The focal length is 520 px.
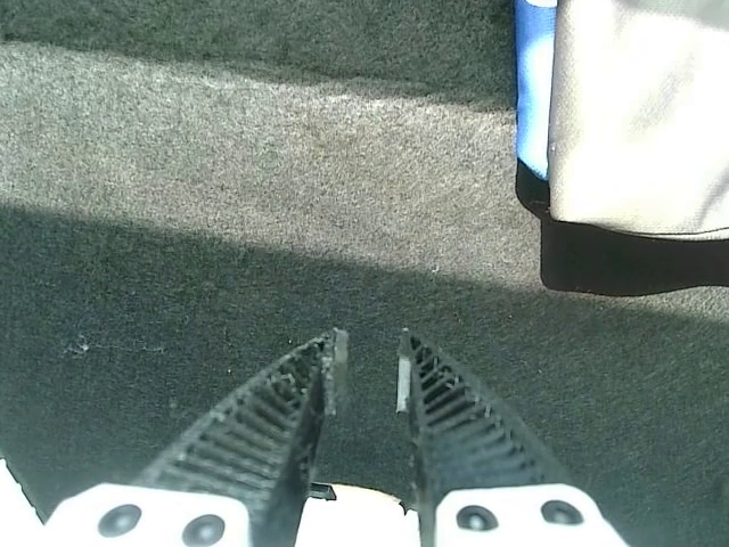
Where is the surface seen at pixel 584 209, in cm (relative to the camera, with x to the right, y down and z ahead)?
(8.1, -2.1, 18.7)

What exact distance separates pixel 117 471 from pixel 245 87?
21.8 cm

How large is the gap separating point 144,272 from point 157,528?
0.707ft

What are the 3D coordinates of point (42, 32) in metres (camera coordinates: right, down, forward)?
(-0.151, -0.112, 0.247)

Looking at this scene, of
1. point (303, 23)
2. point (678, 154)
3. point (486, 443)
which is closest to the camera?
point (486, 443)

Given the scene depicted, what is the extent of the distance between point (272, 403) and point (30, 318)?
0.757 ft

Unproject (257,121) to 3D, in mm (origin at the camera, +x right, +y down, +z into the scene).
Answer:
(-49, -71, 251)

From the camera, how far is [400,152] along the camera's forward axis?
25.2 centimetres

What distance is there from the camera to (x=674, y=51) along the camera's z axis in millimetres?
183

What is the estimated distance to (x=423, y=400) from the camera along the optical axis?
10.7 cm

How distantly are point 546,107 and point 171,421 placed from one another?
242mm

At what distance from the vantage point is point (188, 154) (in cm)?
25.6

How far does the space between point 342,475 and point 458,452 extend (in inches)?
8.39

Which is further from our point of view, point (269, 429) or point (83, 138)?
point (83, 138)

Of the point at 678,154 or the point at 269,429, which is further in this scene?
the point at 678,154

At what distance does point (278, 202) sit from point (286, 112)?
4.3 centimetres

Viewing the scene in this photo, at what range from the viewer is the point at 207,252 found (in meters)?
0.27

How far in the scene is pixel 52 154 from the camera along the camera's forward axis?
0.26 m

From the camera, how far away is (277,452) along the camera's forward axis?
91 millimetres

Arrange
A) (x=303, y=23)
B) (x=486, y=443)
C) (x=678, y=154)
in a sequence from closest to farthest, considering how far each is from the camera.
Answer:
(x=486, y=443) → (x=678, y=154) → (x=303, y=23)

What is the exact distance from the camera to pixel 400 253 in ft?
0.86

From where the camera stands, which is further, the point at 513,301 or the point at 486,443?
the point at 513,301

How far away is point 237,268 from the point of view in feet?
0.87
